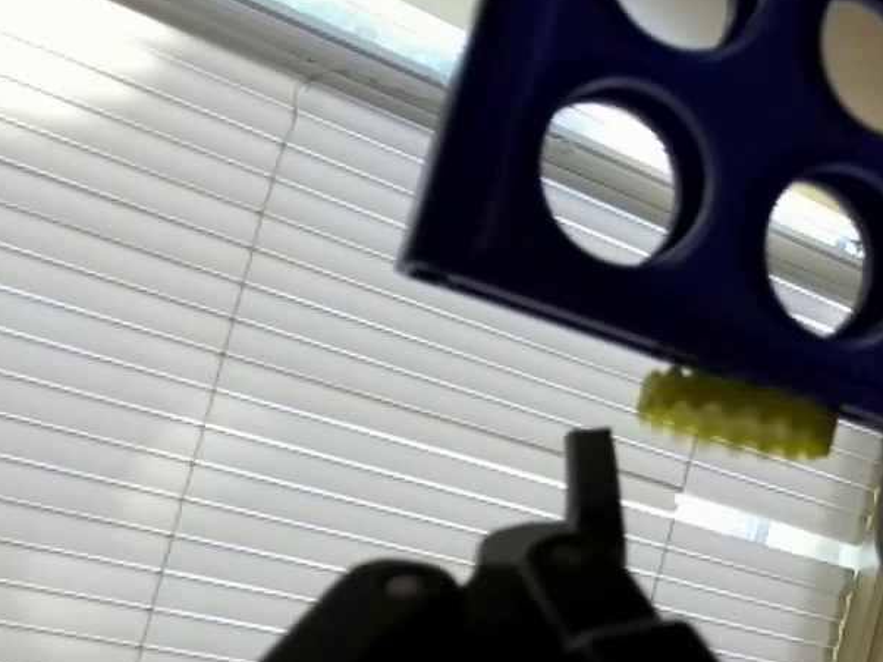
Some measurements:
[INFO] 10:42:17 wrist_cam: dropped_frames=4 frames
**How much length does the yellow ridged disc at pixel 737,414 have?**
The longest visible dimension of the yellow ridged disc at pixel 737,414 is 29 millimeters.

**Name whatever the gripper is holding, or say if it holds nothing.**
nothing that can be seen

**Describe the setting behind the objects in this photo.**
The background is a window covered by white horizontal blinds.

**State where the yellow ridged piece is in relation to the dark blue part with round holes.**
The yellow ridged piece is right under the lower edge of the dark blue part.

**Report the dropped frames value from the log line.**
4 frames

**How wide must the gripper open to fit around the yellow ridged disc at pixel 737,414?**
The span of the yellow ridged disc at pixel 737,414 from edge to edge is 11 millimeters.

